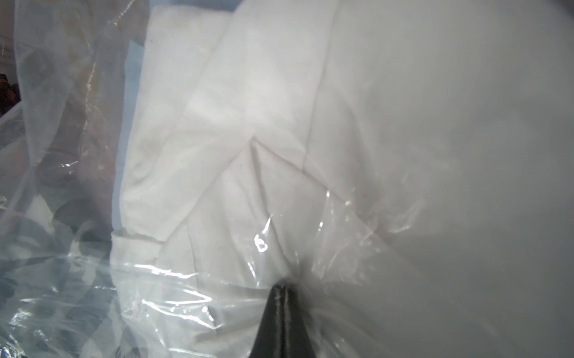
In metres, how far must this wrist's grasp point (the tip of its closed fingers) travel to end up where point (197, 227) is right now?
0.050

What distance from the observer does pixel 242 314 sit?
10.6 cm

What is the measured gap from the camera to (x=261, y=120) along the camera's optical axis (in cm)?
8.0

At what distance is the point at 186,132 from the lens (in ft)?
0.309

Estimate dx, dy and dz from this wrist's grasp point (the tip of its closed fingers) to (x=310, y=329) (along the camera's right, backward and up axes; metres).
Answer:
(0.013, -0.002, -0.017)

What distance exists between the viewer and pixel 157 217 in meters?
0.104

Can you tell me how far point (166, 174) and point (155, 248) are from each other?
0.038 meters

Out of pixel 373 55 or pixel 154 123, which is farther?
pixel 154 123

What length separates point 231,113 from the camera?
0.085m

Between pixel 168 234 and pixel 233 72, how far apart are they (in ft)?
0.263

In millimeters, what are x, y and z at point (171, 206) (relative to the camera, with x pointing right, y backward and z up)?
(-55, -101, -12)

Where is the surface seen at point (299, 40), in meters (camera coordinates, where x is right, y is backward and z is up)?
(0.006, -0.074, 0.048)

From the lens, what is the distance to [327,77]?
0.236 feet

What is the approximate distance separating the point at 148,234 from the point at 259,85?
0.092 metres

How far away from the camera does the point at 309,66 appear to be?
0.239 feet

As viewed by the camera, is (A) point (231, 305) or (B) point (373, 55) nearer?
(B) point (373, 55)

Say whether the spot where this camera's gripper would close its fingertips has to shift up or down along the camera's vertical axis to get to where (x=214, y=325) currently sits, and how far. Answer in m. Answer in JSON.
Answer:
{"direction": "down", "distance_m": 0.025}

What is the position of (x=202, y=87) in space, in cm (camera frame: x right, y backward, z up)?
(-3.5, -8.8, 3.8)

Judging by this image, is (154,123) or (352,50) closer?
(352,50)

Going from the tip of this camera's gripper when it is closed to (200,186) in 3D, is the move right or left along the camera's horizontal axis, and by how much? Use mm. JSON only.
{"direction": "left", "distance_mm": 39}

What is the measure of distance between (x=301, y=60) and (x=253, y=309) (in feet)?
0.360

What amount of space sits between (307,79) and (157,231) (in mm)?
101

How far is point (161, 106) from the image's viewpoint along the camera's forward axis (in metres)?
0.101

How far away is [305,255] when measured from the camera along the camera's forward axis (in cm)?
9.4
